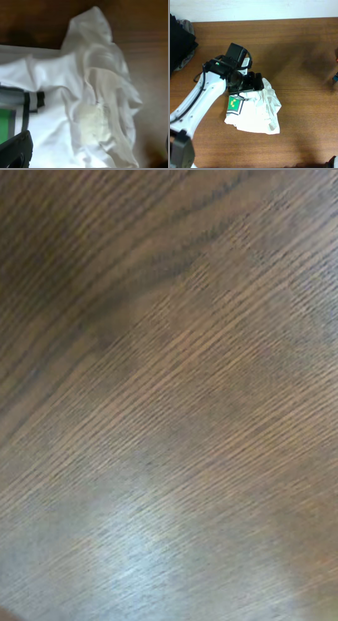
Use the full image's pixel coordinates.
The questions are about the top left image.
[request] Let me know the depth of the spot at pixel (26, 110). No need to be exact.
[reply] 190 mm
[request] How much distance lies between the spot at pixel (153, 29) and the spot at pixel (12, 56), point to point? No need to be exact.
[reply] 225 mm
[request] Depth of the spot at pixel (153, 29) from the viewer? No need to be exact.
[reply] 254 mm
